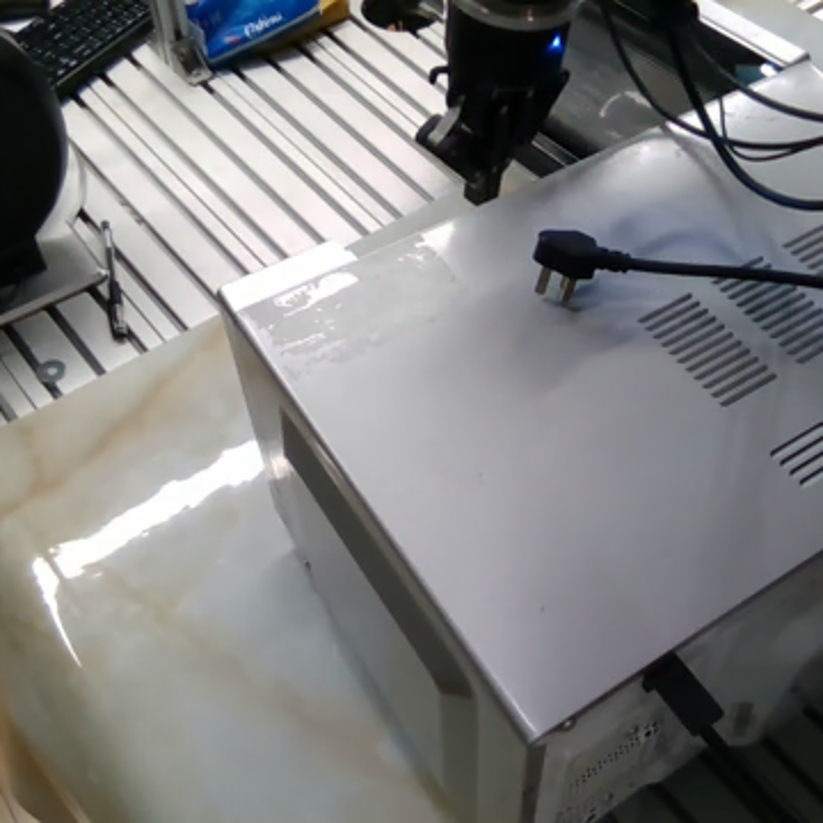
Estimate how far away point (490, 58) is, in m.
0.619
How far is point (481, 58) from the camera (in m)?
0.621
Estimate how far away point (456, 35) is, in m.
0.624
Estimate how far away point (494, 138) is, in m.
0.685
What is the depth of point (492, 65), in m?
0.622
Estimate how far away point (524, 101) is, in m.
0.679
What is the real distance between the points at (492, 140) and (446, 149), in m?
0.041
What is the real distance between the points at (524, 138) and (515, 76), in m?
0.098
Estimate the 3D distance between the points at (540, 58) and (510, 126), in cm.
7.9
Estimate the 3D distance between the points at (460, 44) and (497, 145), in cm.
8.3
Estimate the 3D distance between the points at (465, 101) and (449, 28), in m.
0.043
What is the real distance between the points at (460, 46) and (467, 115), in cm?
4.4
